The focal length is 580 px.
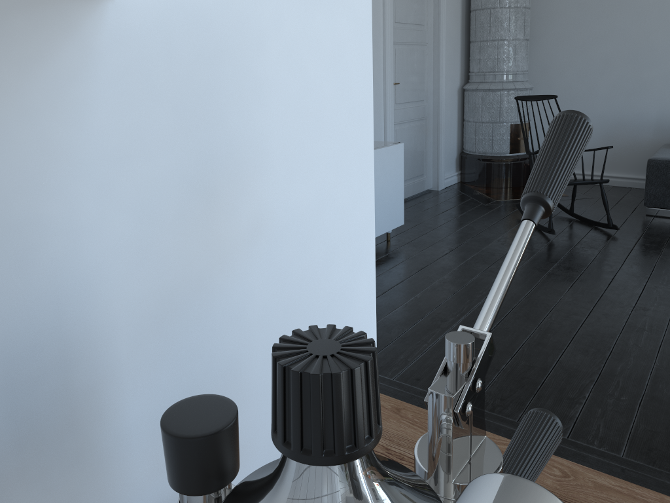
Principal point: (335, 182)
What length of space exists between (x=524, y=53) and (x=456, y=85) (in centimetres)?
75

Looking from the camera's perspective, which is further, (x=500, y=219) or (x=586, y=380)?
(x=500, y=219)

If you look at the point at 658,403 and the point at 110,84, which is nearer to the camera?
the point at 110,84

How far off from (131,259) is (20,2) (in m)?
0.18

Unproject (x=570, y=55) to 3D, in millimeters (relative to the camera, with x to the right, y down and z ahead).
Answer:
(2460, -1320, 6008)

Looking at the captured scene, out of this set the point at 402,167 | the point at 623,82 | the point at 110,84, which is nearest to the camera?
the point at 110,84

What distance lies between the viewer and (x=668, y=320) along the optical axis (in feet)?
9.42

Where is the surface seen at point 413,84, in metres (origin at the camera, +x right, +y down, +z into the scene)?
(0.74, -0.94, 5.48)

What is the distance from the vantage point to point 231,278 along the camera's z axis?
1.64ft

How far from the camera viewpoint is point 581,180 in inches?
178

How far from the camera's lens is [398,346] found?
268 centimetres

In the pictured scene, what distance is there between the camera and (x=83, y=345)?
0.39m

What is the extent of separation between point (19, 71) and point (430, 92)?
5.63m

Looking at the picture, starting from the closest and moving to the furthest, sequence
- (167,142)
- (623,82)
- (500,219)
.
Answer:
1. (167,142)
2. (500,219)
3. (623,82)

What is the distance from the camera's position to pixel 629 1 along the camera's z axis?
5.61 meters

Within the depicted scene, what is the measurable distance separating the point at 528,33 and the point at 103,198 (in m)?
6.15

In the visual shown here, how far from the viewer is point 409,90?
5429mm

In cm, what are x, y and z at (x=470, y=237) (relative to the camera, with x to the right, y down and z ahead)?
(102, 41, 434)

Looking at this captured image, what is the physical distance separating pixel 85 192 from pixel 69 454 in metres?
0.18

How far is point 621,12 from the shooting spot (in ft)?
18.6

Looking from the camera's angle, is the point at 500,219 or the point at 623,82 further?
the point at 623,82

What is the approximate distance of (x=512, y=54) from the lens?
19.1 ft

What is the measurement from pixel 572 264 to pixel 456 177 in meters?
2.67
